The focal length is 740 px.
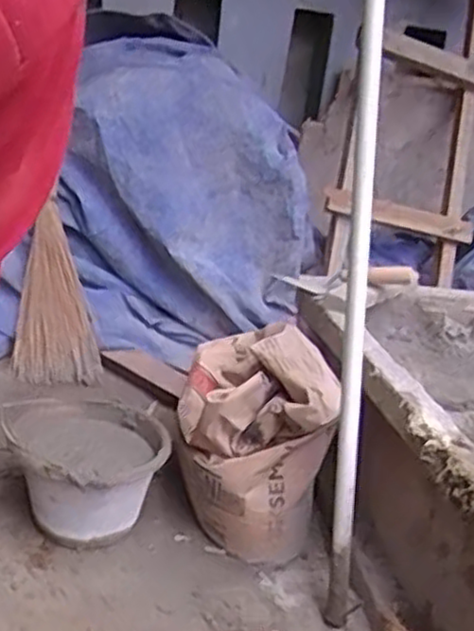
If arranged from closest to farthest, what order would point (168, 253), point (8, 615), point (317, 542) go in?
point (8, 615) < point (317, 542) < point (168, 253)

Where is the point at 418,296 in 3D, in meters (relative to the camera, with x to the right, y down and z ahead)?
(0.341, -0.035, 1.403)

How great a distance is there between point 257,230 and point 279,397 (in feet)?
2.620

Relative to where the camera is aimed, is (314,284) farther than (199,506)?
Yes

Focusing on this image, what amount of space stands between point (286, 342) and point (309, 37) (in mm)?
1353

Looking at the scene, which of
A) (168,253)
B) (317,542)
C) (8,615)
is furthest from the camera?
(168,253)

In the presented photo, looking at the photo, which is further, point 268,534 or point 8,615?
point 268,534

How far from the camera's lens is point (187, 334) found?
168.9 centimetres

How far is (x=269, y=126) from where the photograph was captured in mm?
1737

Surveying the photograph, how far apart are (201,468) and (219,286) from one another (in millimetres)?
645

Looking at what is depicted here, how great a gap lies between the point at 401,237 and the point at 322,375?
877 mm

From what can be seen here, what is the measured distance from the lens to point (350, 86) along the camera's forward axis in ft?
6.995

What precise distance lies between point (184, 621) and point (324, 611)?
20.2 centimetres

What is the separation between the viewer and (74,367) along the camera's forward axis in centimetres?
156.4

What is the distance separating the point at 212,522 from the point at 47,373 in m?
0.560

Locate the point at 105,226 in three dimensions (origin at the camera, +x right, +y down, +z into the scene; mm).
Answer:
(-300, -203, 1696)

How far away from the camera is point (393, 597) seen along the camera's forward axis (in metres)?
0.997

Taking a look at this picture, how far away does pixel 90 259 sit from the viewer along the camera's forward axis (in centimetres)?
171.2

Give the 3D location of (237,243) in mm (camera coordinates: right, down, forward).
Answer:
(2, -172, 1788)

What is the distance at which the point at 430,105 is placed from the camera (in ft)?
6.607

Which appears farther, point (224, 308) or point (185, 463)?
point (224, 308)

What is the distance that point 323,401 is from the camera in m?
1.052

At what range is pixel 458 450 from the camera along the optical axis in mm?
855
